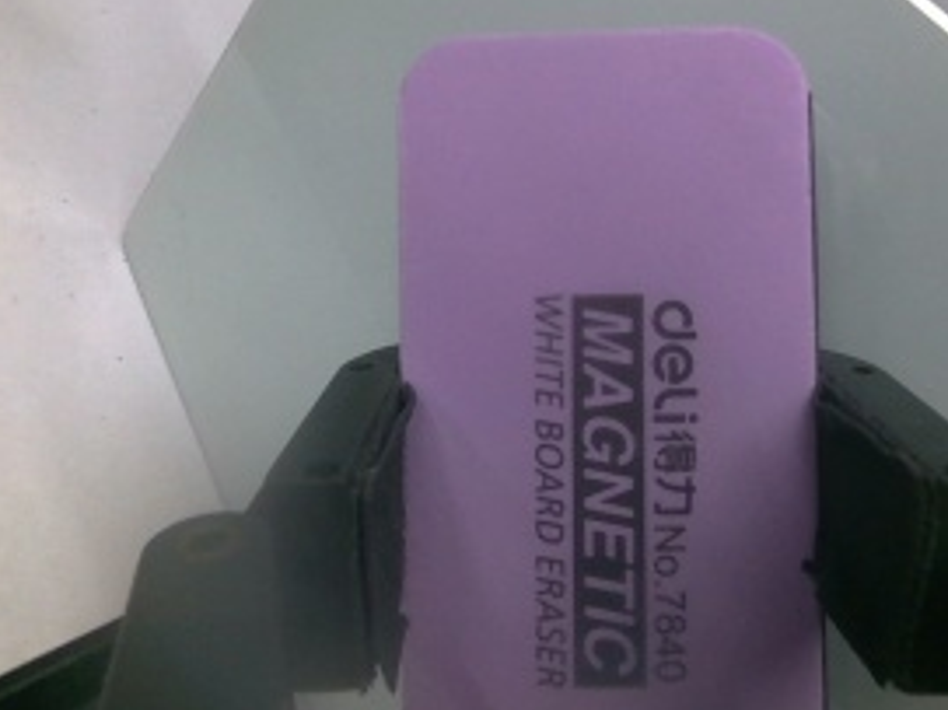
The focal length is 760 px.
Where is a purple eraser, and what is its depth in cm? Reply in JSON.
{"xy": [613, 655], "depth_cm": 8.6}
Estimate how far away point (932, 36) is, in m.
0.110
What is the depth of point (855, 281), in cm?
11.6
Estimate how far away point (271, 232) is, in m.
0.186
